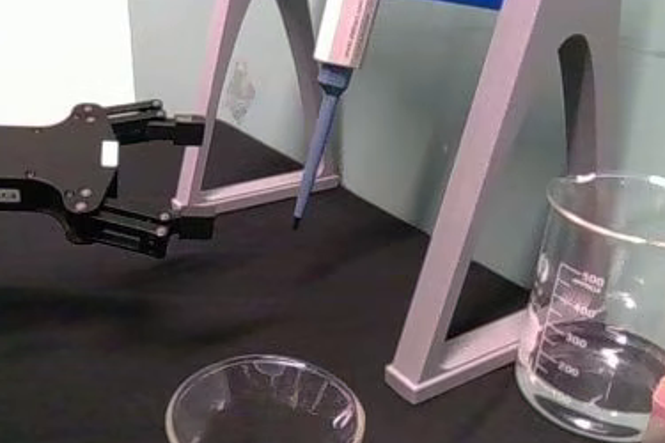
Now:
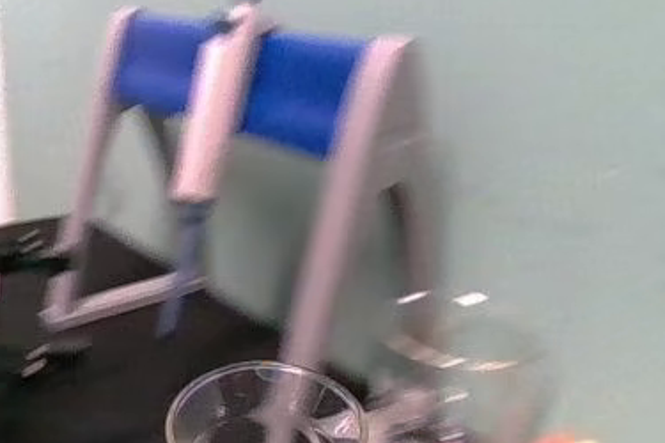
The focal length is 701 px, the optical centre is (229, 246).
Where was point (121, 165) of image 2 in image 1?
[250, 59]
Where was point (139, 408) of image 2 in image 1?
[266, 296]
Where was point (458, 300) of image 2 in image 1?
[642, 178]
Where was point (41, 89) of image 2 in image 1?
out of view
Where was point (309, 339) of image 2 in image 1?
[461, 216]
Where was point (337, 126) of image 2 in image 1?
out of view
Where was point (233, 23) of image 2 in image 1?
out of view
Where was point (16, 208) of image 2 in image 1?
hidden
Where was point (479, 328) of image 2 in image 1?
out of view
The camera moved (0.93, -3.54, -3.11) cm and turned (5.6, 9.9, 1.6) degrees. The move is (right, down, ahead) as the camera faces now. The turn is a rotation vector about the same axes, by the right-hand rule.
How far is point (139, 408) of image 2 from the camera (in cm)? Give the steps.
In image 1: (266, 296)
Lens distortion: small
With the camera's turn undone = (266, 296) rotated by (-5.6, -9.9, -1.6) degrees = (146, 367)
Disparity in y = 367 - 408 = -41 px
Pixels from centre = 367 - 246 = 121 px
Depth = (focal length * move down - pixels from centre * move ahead) / disparity = (701 * (-3.54) - 121 * (-3.11)) / (-41) = (-2481.54 - (-376.31)) / (-41) = -2105.23 / (-41) = 51.3 cm
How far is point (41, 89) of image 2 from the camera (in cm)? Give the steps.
In image 1: out of view, so can't triangulate
Depth by eye ~ 95.4 cm
